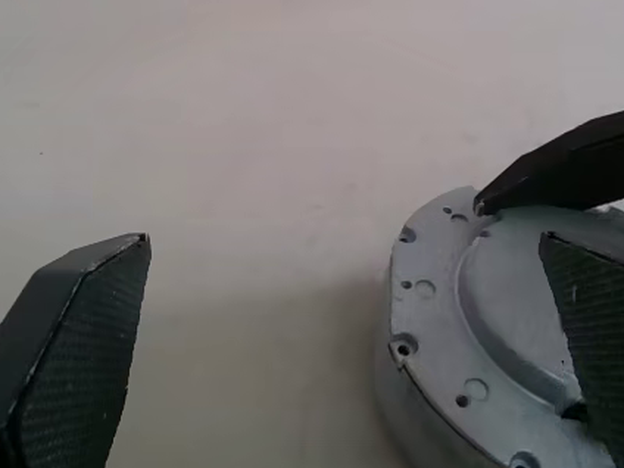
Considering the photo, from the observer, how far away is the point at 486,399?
5.07 inches

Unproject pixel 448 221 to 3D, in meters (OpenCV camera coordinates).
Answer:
(0.040, -0.004, 0.171)

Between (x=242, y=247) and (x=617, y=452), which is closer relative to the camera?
(x=617, y=452)

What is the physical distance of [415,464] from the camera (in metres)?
0.144

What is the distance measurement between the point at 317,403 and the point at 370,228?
7.5 cm

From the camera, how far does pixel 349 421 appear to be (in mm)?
156

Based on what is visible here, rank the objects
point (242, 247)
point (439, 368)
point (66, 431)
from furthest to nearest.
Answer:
point (242, 247) > point (439, 368) > point (66, 431)

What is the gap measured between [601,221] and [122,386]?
0.477 feet

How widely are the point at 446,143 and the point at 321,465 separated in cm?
16.1

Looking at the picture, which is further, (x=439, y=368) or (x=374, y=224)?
(x=374, y=224)

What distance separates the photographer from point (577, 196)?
0.572 feet

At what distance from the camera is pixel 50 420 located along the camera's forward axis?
0.208 feet

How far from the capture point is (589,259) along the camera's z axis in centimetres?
9.2

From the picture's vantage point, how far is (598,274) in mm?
89

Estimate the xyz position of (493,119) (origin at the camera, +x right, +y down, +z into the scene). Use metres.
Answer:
(0.087, -0.055, 0.278)

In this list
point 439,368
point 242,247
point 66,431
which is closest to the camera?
point 66,431

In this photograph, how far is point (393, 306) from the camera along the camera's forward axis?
14.5cm

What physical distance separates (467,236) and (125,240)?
104 mm

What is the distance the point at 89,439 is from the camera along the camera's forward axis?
0.073 m

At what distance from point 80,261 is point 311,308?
109 mm

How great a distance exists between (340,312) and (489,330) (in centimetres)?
5.6

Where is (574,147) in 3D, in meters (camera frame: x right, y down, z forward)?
(0.072, -0.024, 0.160)

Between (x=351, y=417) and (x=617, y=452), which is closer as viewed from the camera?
(x=617, y=452)
